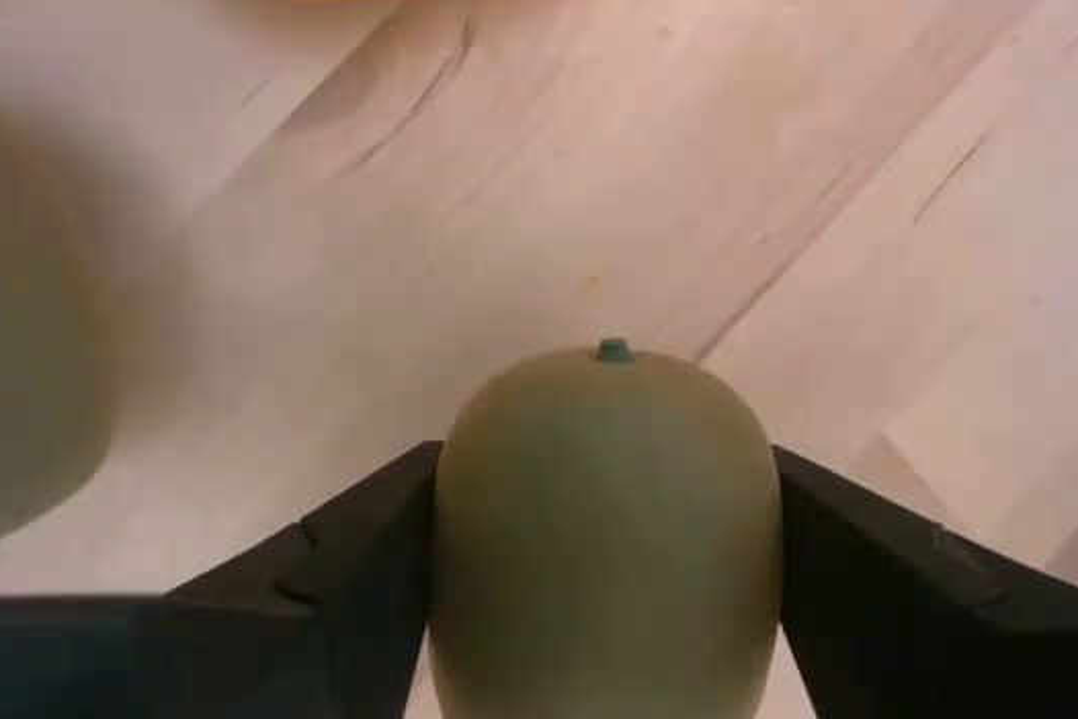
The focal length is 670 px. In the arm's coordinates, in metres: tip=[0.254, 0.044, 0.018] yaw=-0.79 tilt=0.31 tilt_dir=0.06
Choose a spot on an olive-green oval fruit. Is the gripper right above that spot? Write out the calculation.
Olive-green oval fruit: pixel (605, 605)
Where the gripper would land: (611, 466)
Gap right in the image ~ -0.011 m
Gap up in the image ~ -0.006 m
Image right, in the arm's axes = (cos(yaw), sin(yaw)) = (cos(-0.79), sin(-0.79)) = (0.704, -0.710)
Image up, in the arm's axes = (-sin(yaw), cos(yaw)) = (0.710, 0.704)
Move = gap right * image right + gap up * image up = -0.011 * (0.704, -0.710) + (-0.006) * (0.710, 0.704) = (-0.012, 0.004) m
Goal = tip + move = (0.254, 0.044) + (-0.012, 0.004) = (0.242, 0.048) m
Distance to move = sqrt((-0.012)**2 + 0.004**2) = 0.013 m
Lined up (within 0.02 m)? 0.013 < 0.02, so yes
